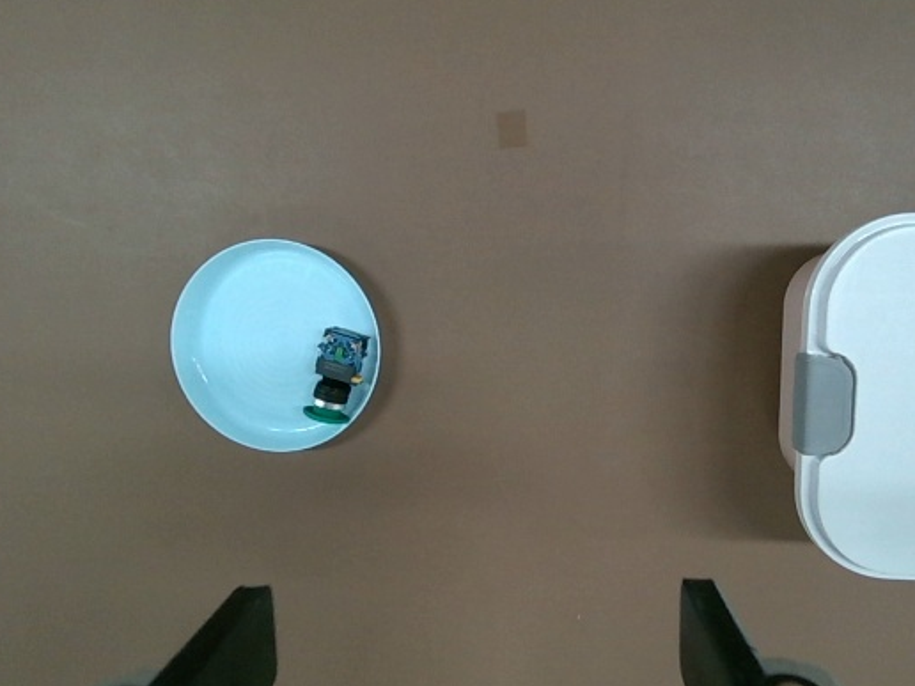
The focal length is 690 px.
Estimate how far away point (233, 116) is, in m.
0.59
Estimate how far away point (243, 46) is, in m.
0.58
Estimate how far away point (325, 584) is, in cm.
63.6
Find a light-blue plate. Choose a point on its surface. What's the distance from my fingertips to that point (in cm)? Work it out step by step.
Where the fingertips would meet: at (482, 595), depth ~ 16.4 cm
Light-blue plate: at (254, 314), depth ~ 60.4 cm
Ahead = object depth - fingertip depth = 60.4 - 16.4 = 44.0 cm
Right of the fingertips ~ -22.8 cm
Down from the fingertips ~ -8.1 cm
Straight-line distance = sqrt(ahead**2 + right**2 + down**2) = sqrt(44.0**2 + (-22.8)**2 + (-8.1)**2) = 50.2 cm
